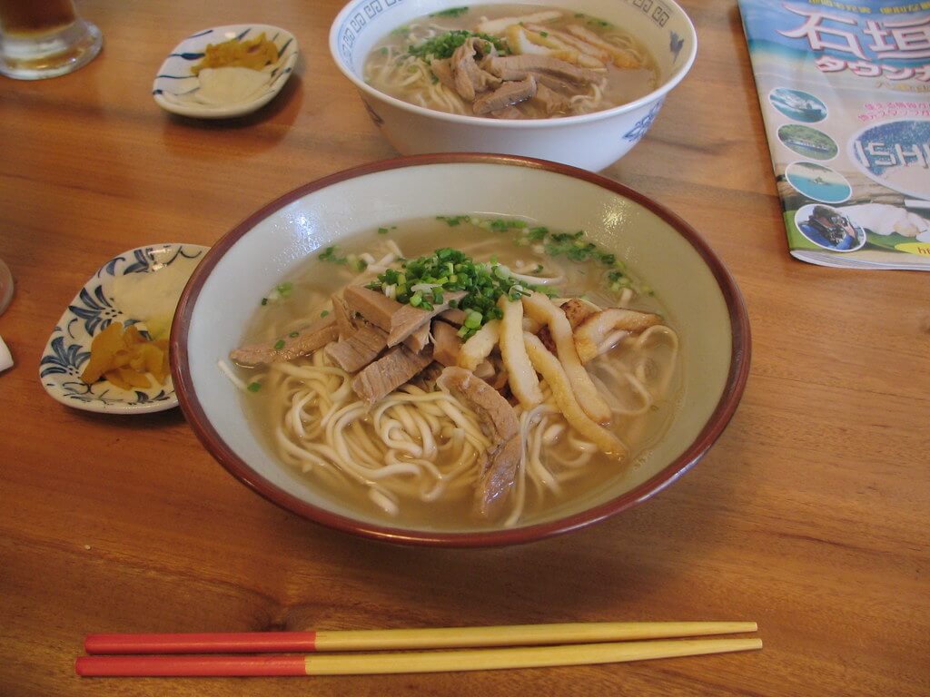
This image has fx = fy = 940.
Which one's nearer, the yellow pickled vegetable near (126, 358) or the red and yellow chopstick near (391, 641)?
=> The red and yellow chopstick.
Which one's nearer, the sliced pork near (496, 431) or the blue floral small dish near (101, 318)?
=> The sliced pork.
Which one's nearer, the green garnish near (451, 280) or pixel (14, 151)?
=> The green garnish near (451, 280).
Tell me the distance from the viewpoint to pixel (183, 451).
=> 35 centimeters.
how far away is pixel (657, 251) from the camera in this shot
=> 37 centimeters.
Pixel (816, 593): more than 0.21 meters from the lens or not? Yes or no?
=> Yes.
